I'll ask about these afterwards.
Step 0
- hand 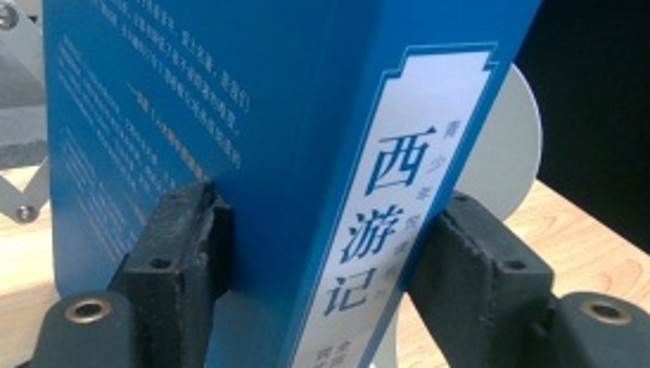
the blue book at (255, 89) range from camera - 7.2cm.
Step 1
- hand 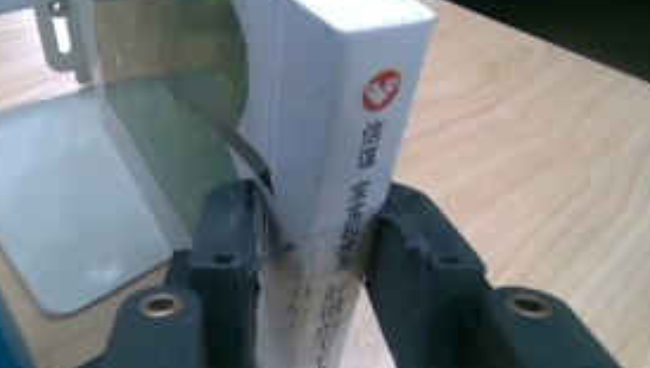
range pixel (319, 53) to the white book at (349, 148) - 1.5cm.
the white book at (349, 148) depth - 7.7cm.
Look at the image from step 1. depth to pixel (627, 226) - 24.9cm.
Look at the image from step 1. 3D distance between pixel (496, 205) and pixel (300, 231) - 18.0cm.
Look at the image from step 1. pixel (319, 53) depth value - 7.0cm.
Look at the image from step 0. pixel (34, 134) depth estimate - 140.0cm.
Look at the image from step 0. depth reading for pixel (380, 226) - 7.2cm.
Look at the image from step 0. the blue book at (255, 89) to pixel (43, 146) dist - 152.5cm.
